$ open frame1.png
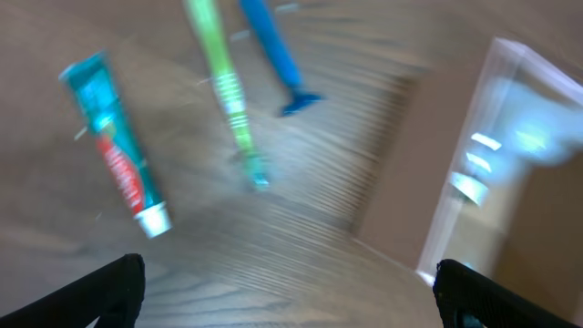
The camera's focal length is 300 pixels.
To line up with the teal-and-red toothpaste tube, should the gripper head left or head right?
left
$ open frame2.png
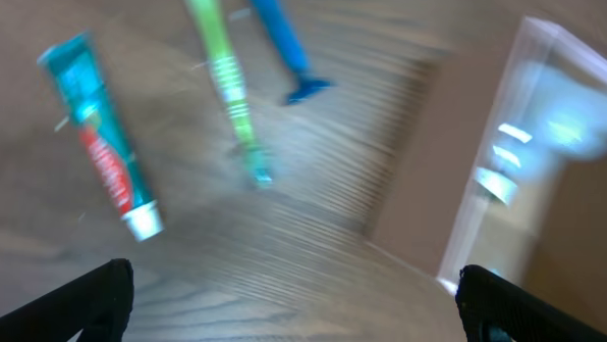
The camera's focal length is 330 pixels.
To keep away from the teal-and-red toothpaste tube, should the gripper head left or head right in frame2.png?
right
